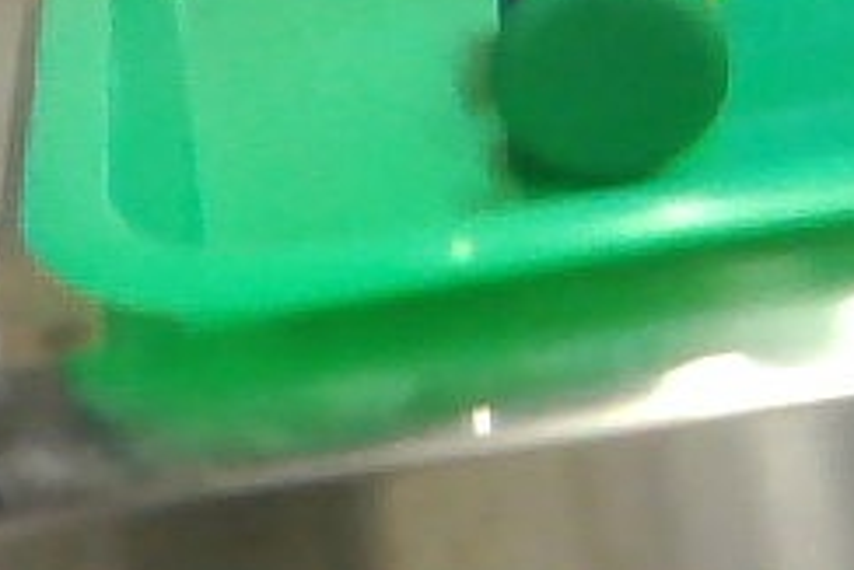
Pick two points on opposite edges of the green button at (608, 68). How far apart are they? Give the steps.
Physical size ≈ 3.7 cm
Endpoints: (495, 68), (726, 68)
Size in the image = 726 − 495 = 231 px
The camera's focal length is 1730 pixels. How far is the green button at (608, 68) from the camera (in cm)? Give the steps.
Depth = focal length × physical size ÷ size in the image = 1730 × 3.7 ÷ 231 = 27.7 cm
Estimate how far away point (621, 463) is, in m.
0.193
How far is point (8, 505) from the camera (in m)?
0.196
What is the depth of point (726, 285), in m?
0.221
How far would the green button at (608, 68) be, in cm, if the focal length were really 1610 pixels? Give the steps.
Depth = focal length × physical size ÷ size in the image = 1610 × 3.7 ÷ 231 = 25.8 cm
